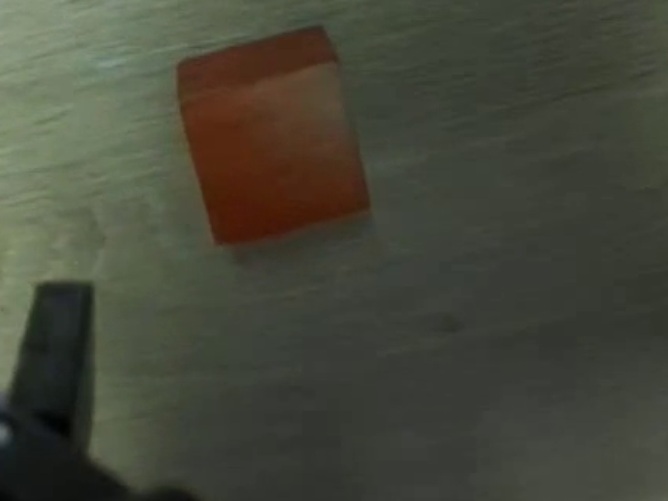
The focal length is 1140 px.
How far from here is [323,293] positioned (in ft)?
1.062

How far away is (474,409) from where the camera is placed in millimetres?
345

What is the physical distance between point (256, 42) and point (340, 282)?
0.072 m

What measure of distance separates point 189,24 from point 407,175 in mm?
72

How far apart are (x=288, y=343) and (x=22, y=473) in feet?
0.728

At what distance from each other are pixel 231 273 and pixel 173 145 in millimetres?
40

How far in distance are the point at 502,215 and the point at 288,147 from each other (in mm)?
75

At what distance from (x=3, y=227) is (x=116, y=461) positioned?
80 mm

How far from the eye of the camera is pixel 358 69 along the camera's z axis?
0.303m

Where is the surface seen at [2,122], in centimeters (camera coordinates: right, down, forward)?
(-8.8, -3.4, 29.4)

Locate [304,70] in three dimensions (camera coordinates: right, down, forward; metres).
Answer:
(-0.007, -0.042, 0.269)

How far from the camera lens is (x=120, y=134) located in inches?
11.78

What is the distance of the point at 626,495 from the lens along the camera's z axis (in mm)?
363

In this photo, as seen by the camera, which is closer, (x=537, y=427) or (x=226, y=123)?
(x=226, y=123)

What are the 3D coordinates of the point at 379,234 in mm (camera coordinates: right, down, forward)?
(11, -5, 320)

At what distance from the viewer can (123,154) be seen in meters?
0.301

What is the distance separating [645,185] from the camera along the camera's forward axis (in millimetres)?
325

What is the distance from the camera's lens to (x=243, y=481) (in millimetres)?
344

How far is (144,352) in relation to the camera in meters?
0.323
